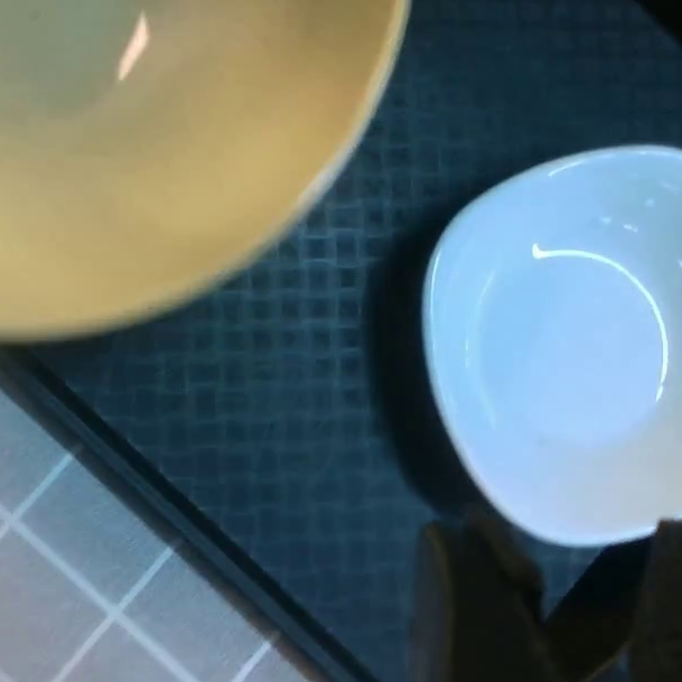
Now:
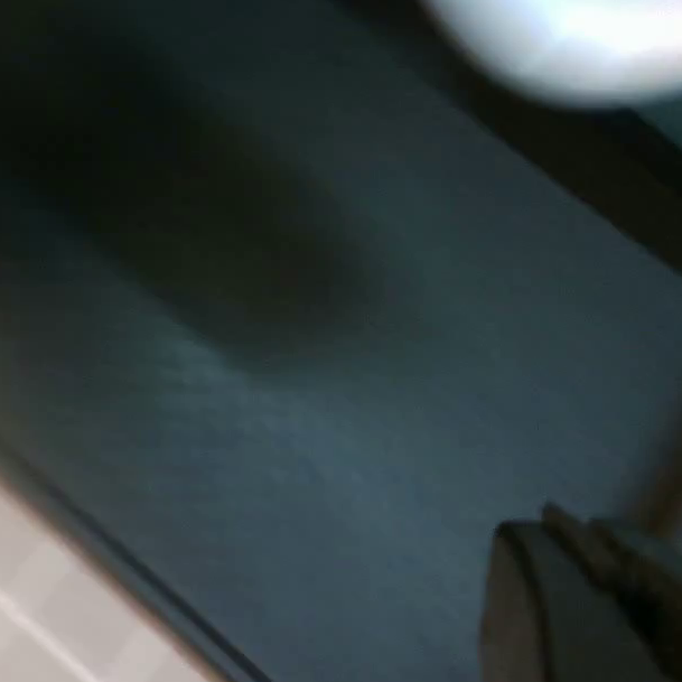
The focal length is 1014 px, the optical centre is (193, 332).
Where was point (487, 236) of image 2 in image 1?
[599, 119]
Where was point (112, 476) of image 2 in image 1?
[151, 385]
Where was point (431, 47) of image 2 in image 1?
out of view
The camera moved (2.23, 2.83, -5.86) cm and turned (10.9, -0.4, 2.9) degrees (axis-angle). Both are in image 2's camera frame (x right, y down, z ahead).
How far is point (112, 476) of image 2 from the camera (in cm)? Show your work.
In image 1: (151, 385)
Lens distortion: small
Corrected for the turn = (151, 385) rotated by (-10.9, 0.4, -2.9) degrees = (165, 585)
Disparity in y = 585 - 476 = 109 px
Pixels from centre = 585 - 332 = 253 px
Depth = (focal length * move down - pixels from centre * move ahead) / disparity = (1014 * 2.83 - 253 * (-5.86)) / 109 = (2869.62 - (-1482.58)) / 109 = 4352.2 / 109 = 39.9 cm
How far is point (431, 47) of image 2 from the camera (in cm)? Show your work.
In image 1: out of view, so can't triangulate
Depth ~ 46.8 cm
